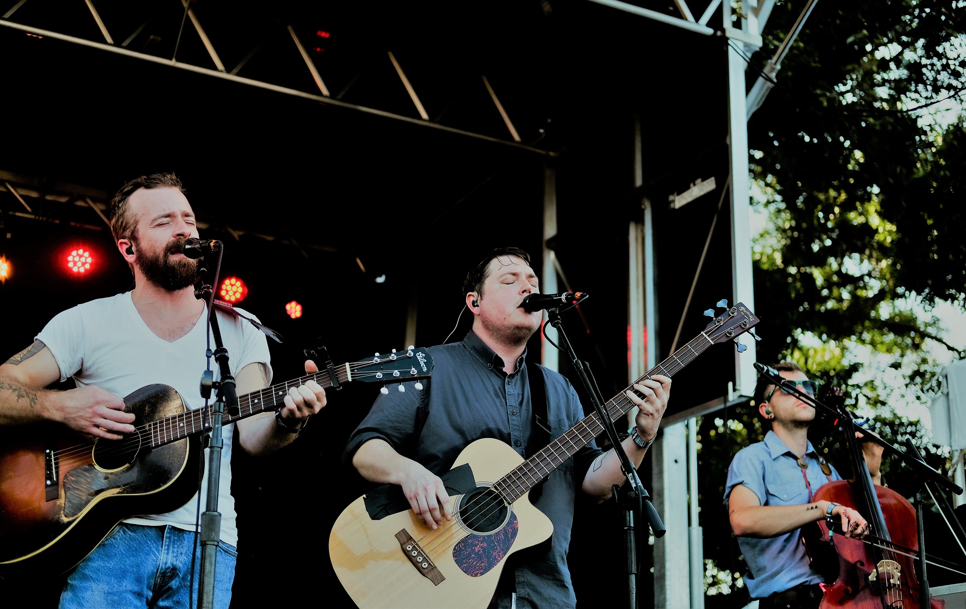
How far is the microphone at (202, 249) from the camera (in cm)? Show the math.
Opposite edges: (182, 247), (220, 251)
True size across the line of sight ≈ 14.3 cm
Size in the image = √((220 − 182)² + (251 − 247)²) = 38 px
Focal length ≈ 910 px
Distance from the camera = focal length × true size / size in the image = 910 × 14.3 / 38 = 342.4 cm
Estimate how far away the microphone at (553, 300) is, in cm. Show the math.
Opposite edges: (521, 302), (587, 299)
True size across the line of sight ≈ 28.5 cm
Size in the image = √((587 − 521)² + (302 − 299)²) = 66 px
Distance from the camera = focal length × true size / size in the image = 910 × 28.5 / 66 = 393.0 cm
